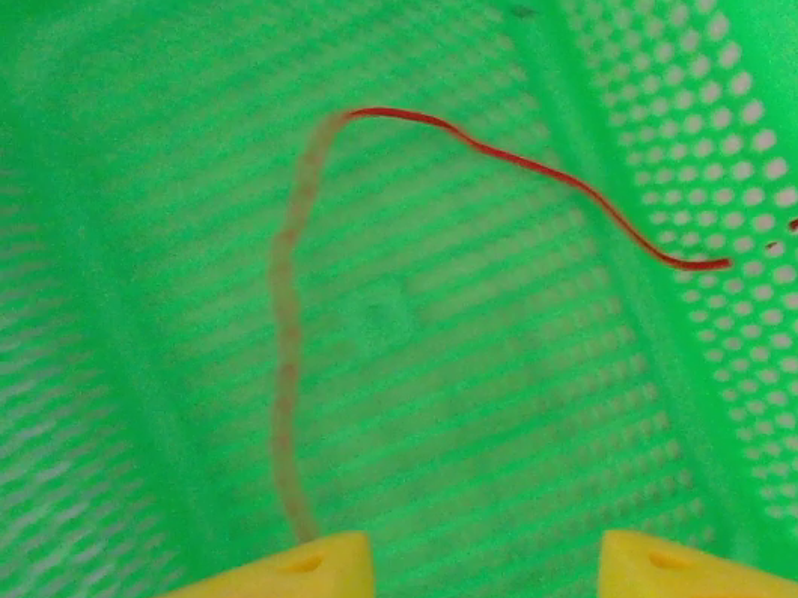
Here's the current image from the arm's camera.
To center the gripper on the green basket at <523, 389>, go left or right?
right
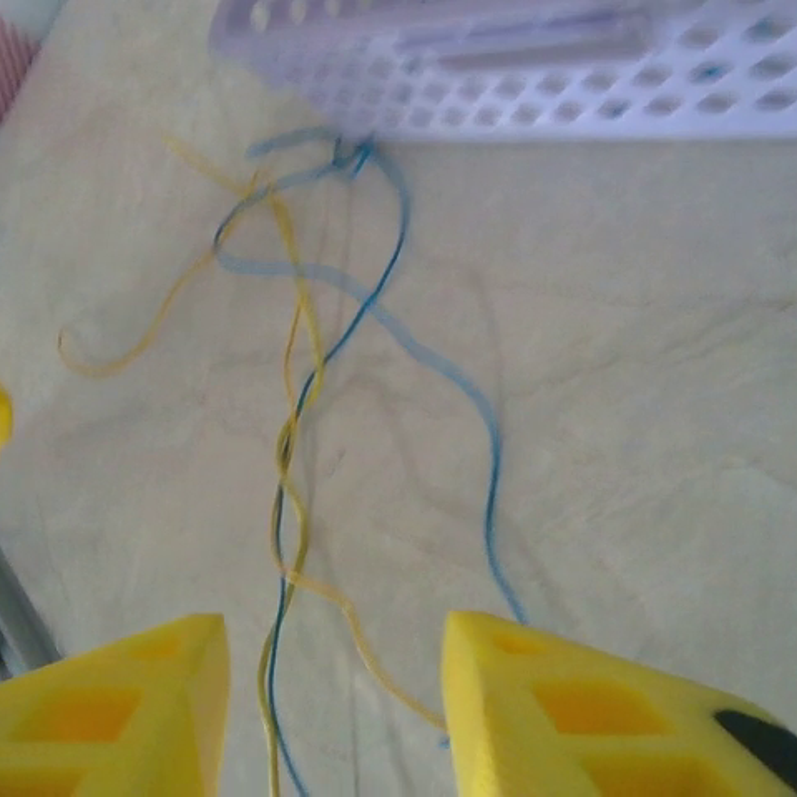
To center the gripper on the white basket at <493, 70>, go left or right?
right
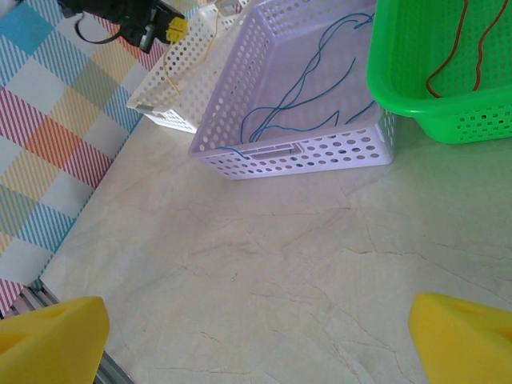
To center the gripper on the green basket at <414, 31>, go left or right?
right
